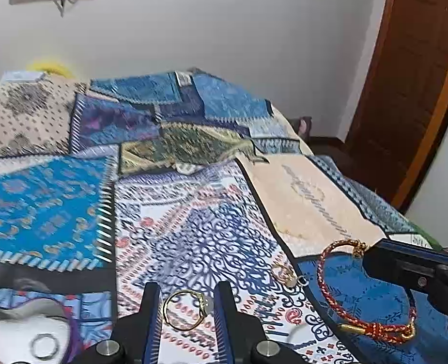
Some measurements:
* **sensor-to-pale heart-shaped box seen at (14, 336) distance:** 15.2cm.
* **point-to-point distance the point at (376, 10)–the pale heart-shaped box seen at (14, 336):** 249.3cm.
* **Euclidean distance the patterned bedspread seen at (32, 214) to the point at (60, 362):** 19.7cm.
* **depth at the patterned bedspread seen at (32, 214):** 28.2cm.
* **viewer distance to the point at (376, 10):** 173.9cm.
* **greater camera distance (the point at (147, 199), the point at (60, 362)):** The point at (147, 199).
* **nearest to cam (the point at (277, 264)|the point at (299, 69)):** The point at (277, 264).
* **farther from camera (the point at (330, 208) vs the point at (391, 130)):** The point at (391, 130).
